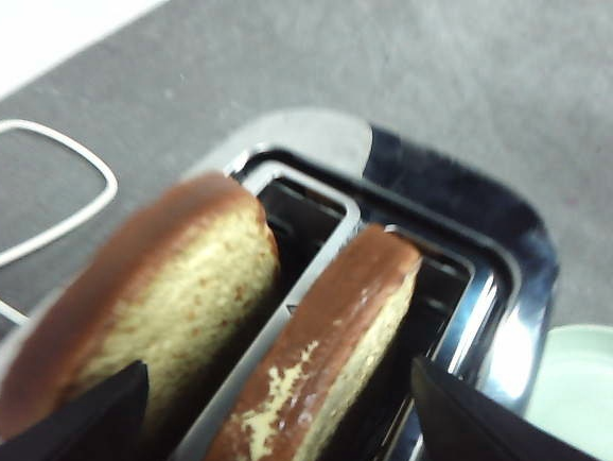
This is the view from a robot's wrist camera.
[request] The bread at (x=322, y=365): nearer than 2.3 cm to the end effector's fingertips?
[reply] yes
